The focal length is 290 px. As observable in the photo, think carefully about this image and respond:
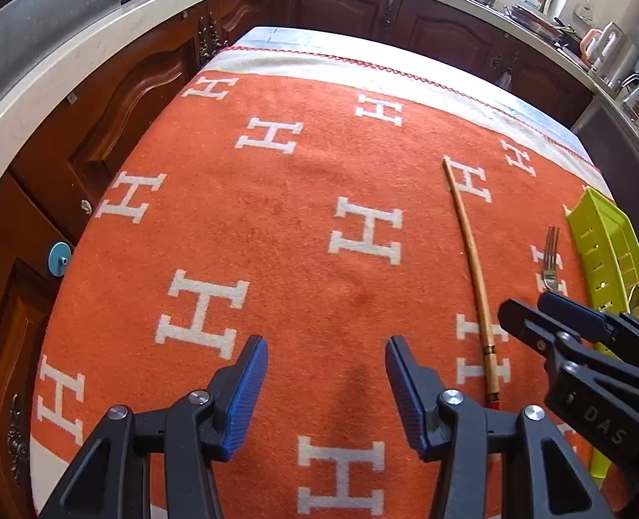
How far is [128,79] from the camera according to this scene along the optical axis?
0.245 meters

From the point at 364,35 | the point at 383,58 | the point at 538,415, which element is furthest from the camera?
the point at 364,35

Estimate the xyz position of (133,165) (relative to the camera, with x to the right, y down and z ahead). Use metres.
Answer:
(-0.151, -0.076, 0.191)

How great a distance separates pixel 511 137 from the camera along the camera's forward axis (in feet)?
0.937

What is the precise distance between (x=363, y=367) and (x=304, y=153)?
6.25 inches

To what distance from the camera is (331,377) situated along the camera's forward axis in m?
0.144

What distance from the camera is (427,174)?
0.223 metres

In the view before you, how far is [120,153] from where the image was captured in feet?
0.945

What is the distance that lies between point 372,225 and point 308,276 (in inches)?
2.26

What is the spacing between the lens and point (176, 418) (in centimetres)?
6.5

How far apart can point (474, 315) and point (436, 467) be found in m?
0.100

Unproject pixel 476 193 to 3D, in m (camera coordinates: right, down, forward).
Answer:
(0.137, -0.059, 0.222)

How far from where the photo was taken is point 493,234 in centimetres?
20.4

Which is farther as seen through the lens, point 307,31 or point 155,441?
point 307,31

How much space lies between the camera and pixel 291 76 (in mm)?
270

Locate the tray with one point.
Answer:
(613, 259)

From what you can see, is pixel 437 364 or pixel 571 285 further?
pixel 571 285

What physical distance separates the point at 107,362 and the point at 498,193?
330 millimetres
